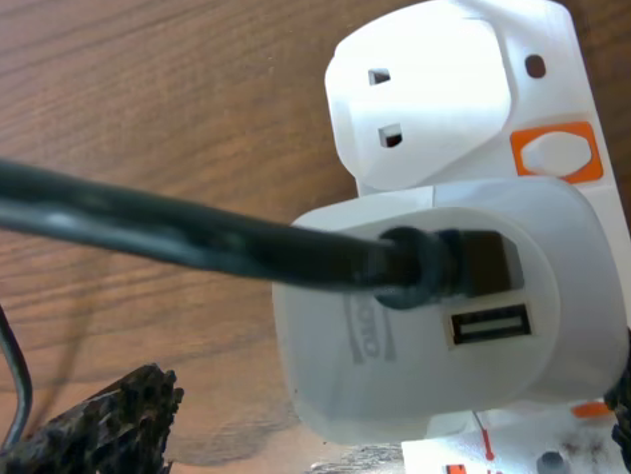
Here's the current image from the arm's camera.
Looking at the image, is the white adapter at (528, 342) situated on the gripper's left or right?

I'm going with right.

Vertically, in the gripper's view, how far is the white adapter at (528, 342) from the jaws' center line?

2.3 cm up relative to the gripper axis.

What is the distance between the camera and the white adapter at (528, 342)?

Around 7.4 cm.

